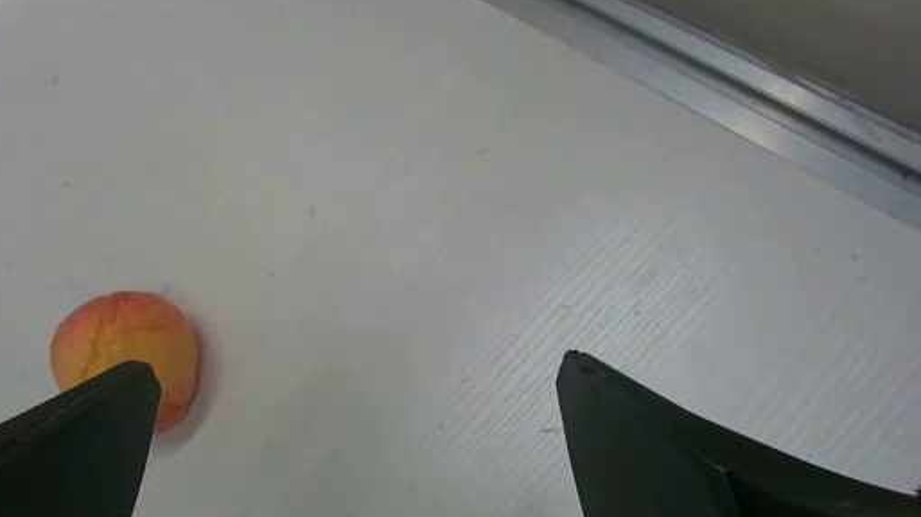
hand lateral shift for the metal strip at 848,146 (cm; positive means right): +20.5
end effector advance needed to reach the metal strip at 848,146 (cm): 15.2
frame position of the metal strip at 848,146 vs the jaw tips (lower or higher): higher
